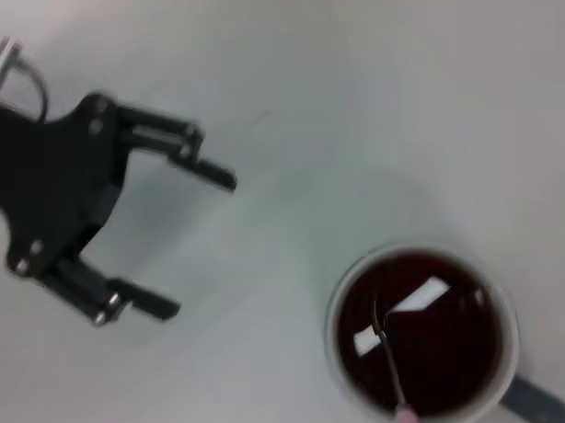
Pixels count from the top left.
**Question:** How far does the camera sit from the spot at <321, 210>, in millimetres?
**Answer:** Approx. 341 mm

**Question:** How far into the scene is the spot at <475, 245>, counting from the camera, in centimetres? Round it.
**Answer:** Approx. 32 cm

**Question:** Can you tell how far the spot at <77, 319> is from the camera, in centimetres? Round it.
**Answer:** Approx. 36 cm

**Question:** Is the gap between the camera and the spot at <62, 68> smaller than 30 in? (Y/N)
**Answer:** Y

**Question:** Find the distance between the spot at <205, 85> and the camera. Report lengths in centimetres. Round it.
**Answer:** Approx. 37 cm

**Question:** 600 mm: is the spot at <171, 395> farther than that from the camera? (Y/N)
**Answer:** N

